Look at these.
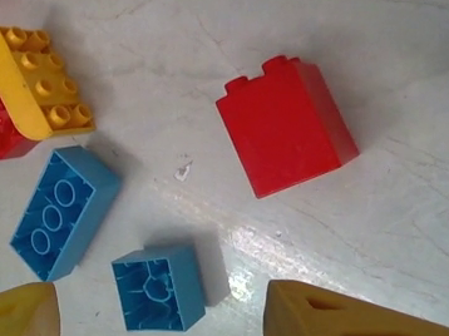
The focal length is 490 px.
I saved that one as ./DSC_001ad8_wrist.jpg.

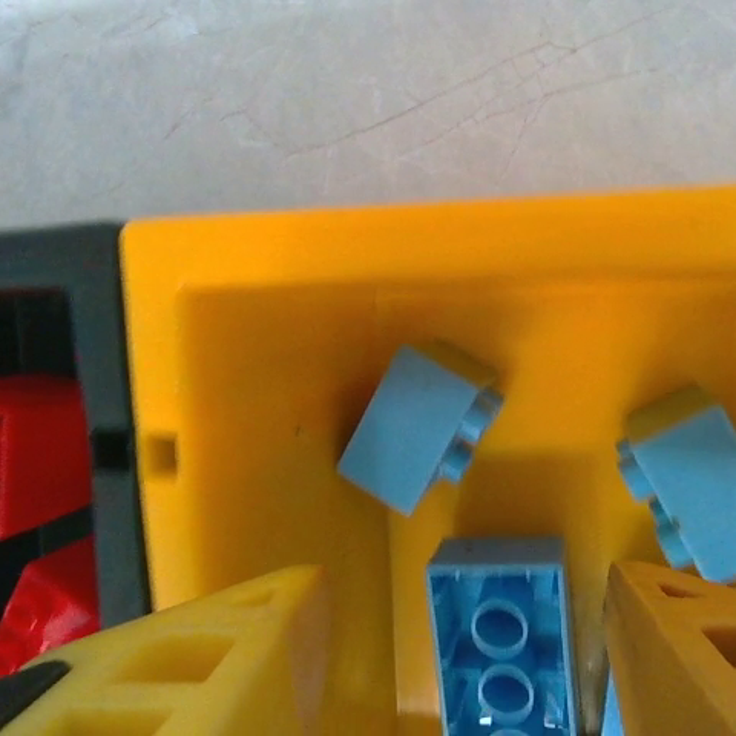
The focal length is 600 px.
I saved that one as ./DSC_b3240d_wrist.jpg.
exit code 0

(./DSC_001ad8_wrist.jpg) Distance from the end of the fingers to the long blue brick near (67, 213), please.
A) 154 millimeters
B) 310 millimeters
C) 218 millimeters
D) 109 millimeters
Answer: A
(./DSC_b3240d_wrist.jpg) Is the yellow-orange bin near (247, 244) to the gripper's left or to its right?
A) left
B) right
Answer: A
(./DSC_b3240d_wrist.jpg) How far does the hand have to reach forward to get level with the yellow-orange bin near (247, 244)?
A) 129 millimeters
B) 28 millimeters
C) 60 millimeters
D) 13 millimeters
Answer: D
